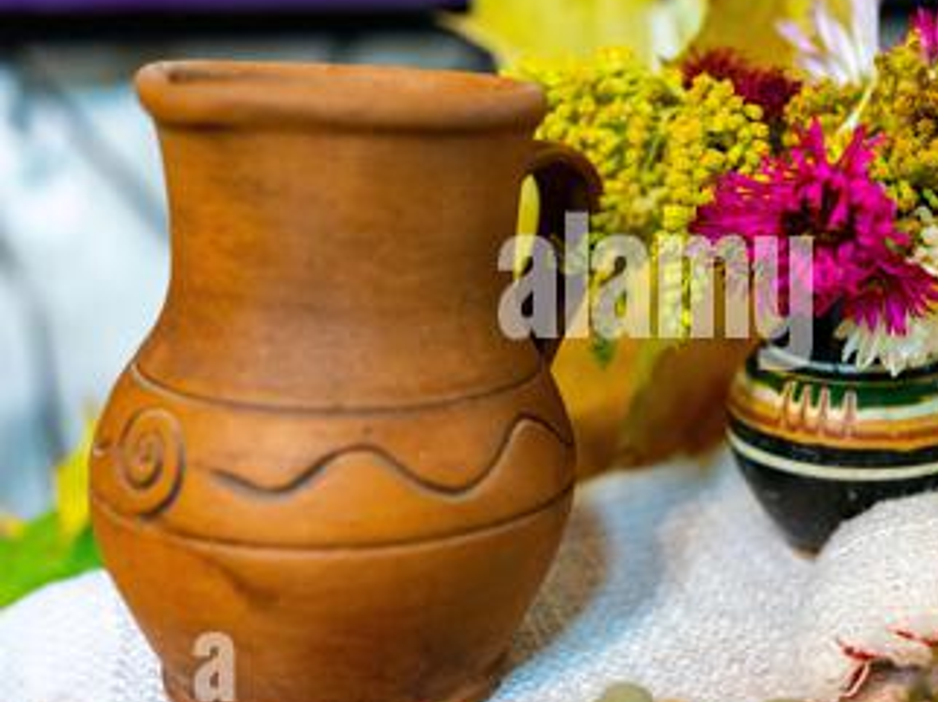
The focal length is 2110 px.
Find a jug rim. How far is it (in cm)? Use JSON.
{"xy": [333, 97], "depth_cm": 60.8}
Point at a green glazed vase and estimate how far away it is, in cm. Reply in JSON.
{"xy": [849, 435], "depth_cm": 74.5}
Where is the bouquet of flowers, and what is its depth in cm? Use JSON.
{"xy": [901, 150], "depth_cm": 69.9}
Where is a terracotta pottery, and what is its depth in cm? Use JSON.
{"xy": [336, 400], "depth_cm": 62.5}
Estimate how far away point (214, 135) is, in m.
0.619
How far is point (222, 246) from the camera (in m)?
0.633
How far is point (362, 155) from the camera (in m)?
0.617
